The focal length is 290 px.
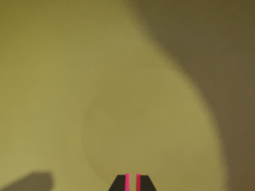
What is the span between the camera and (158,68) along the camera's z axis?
0.476ft

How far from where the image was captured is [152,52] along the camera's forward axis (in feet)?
0.46

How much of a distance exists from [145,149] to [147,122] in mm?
16

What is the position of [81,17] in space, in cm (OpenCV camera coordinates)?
(-1.9, -3.3, 12.3)

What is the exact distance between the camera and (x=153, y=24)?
0.13 metres

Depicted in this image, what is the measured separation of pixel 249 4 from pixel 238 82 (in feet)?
0.14

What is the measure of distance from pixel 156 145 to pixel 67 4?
0.284ft

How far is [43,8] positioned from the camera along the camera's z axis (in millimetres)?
112

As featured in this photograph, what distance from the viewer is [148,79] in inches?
5.79

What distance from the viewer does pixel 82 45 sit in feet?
0.44

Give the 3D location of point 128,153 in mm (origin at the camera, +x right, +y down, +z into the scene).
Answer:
(0, 32, 161)

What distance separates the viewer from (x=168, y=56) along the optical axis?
0.14m

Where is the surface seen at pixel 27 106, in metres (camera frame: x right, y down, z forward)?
(-0.048, 0.005, 0.143)

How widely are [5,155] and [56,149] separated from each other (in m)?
0.03

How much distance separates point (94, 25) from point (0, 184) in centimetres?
9.0

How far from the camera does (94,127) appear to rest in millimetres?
156

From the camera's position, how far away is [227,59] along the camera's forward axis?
140 mm

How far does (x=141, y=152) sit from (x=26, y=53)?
0.259ft
